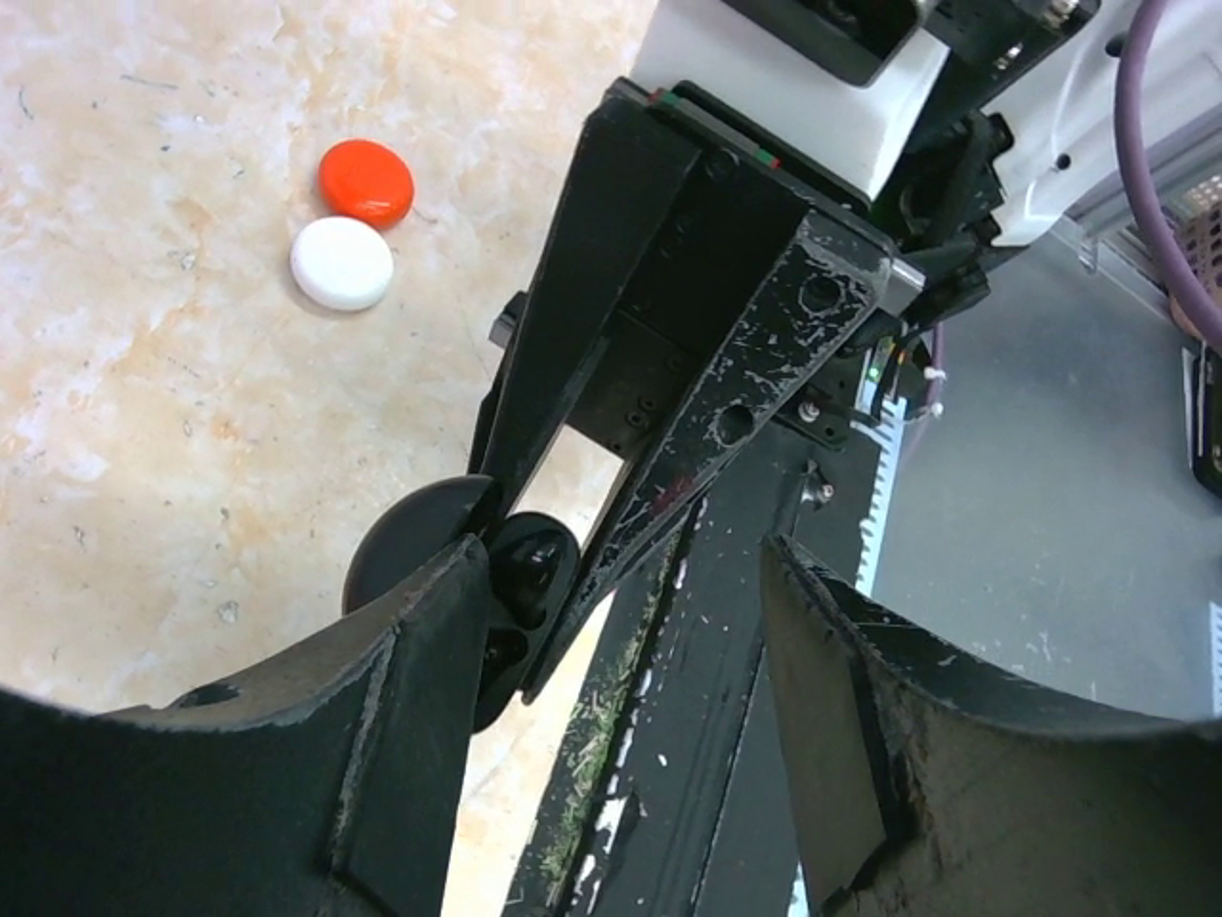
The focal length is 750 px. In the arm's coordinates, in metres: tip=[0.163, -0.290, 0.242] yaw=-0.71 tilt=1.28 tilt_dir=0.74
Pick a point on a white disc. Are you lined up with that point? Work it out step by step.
White disc: pixel (340, 262)
Spot straight below the gripper: (597, 573)
Offset right in the image ~ -0.074 m
Offset up in the image ~ 0.191 m
Image right, in the arm's axes = (cos(yaw), sin(yaw)) = (cos(-0.71), sin(-0.71)) = (0.758, -0.652)
Image up, in the arm's axes = (-sin(yaw), cos(yaw)) = (0.652, 0.758)
Move = offset right * image right + offset up * image up = -0.074 * (0.758, -0.652) + 0.191 * (0.652, 0.758) = (0.068, 0.193) m
New position = tip + move = (0.163, -0.290) + (0.068, 0.193) = (0.231, -0.097) m
Length of the move = sqrt(0.068**2 + 0.193**2) = 0.205 m
Lined up (within 0.02 m)? 0.205 >= 0.02, so no
